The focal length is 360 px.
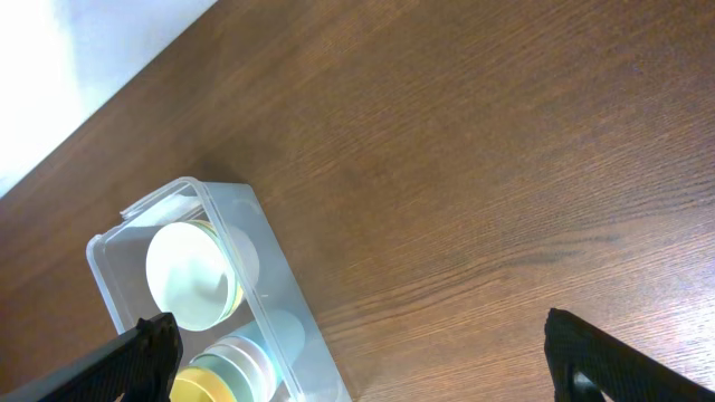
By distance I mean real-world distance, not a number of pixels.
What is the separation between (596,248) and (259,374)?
1.041ft

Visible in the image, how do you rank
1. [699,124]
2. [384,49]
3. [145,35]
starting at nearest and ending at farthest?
[699,124], [384,49], [145,35]

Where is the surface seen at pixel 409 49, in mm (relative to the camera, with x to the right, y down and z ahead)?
(54, -148, 357)

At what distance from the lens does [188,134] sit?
1.525ft

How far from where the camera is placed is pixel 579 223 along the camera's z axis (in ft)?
1.04

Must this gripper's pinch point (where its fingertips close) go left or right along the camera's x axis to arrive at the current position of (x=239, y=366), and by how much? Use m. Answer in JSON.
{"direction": "left", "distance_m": 0.099}

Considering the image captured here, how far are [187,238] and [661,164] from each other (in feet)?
1.47

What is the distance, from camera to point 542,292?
1.093 ft

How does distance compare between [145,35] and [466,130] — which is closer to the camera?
[466,130]

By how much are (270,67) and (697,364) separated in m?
0.49

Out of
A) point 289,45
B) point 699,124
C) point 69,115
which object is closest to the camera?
point 699,124

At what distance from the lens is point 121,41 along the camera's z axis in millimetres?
427

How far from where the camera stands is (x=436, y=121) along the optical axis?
13.92 inches

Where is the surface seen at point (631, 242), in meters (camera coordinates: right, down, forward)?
(0.236, 0.037, 0.305)

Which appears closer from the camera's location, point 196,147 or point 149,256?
point 149,256

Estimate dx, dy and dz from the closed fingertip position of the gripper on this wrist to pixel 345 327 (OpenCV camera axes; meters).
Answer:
(-0.009, 0.110, 0.313)

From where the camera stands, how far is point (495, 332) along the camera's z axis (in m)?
0.35

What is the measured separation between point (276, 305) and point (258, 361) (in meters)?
0.06

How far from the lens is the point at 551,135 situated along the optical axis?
0.32 meters

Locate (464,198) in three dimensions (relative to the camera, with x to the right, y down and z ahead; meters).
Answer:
(0.106, -0.001, 0.351)

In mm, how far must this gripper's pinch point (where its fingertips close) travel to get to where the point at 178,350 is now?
48

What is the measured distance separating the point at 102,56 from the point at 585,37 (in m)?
0.52

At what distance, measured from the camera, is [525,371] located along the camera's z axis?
0.34 meters

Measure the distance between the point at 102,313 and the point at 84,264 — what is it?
0.08 m

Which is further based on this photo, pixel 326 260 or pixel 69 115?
pixel 69 115

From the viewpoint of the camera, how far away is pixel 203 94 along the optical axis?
0.45 m

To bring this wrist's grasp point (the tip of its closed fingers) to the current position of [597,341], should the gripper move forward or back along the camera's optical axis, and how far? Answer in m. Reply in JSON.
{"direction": "back", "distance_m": 0.020}
